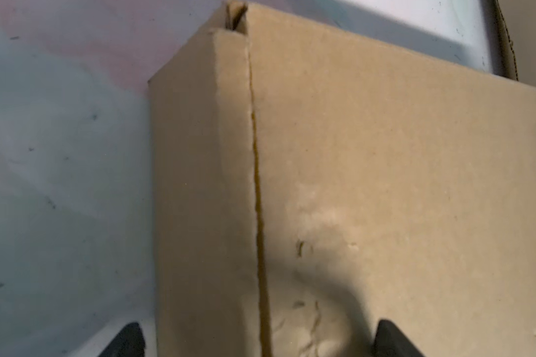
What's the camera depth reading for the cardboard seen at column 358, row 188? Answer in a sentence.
In this image, the depth of the cardboard seen at column 358, row 188 is roughly 9.9 centimeters.
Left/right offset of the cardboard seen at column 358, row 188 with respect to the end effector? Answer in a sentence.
Taken left-right from the claw, the cardboard seen at column 358, row 188 is located 3.2 centimeters right.
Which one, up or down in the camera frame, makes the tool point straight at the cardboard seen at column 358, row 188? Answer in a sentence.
In my own camera frame, to point at the cardboard seen at column 358, row 188 I have to go up.
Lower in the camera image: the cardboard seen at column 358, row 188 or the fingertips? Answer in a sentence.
In the camera image, the fingertips appear lower than the cardboard seen at column 358, row 188.
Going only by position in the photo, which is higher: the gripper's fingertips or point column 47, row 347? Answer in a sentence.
In the photo, the gripper's fingertips appear higher than point column 47, row 347.
